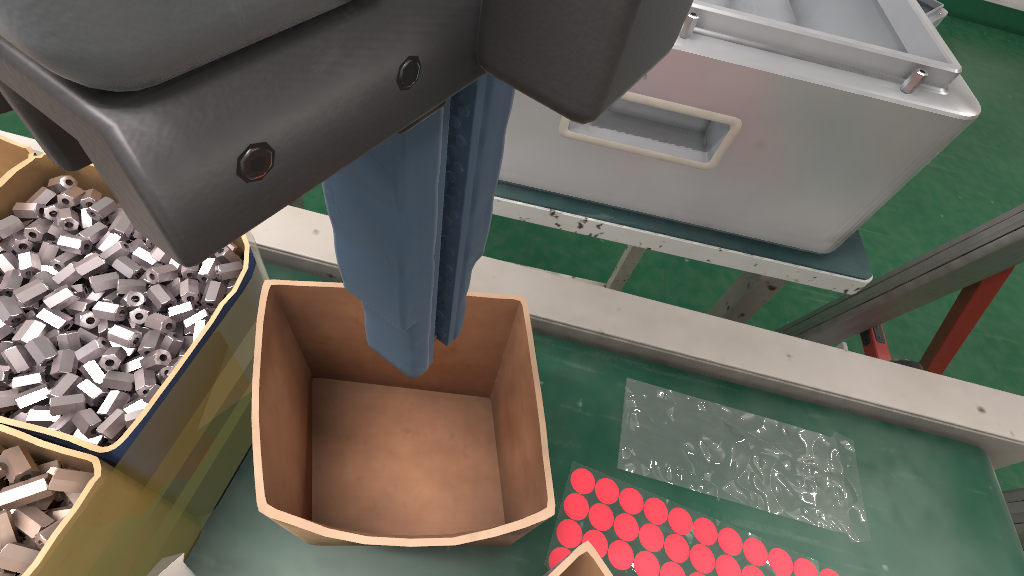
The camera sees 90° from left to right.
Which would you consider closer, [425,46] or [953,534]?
[425,46]

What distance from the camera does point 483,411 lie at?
35.8 centimetres

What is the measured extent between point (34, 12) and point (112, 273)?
11.27 inches

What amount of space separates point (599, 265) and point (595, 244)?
80 mm

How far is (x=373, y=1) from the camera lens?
5.7cm

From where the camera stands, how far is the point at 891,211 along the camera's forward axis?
6.268ft

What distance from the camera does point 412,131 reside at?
95mm

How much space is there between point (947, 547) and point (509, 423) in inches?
12.95

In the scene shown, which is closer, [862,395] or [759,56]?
[759,56]

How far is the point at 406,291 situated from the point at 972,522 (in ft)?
1.53

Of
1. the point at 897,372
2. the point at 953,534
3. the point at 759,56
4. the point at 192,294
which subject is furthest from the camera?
the point at 897,372

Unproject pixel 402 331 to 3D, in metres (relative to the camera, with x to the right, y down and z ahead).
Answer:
(-0.035, 0.014, 0.163)

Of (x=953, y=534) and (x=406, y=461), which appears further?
(x=953, y=534)

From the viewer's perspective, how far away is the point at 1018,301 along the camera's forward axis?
1.74m

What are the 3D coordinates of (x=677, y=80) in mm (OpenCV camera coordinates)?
(108, -136, 336)

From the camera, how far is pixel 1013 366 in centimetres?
156.7

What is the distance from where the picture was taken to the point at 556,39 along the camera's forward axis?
67 mm

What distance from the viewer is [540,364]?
390 millimetres

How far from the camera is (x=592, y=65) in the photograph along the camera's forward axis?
0.07 meters

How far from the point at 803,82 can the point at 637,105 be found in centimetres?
11.3

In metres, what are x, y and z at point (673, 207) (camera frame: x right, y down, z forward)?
(0.133, -0.066, 0.424)

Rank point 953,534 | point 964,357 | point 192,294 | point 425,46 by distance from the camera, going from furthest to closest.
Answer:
point 964,357, point 953,534, point 192,294, point 425,46

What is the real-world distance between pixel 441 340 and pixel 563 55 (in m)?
0.15
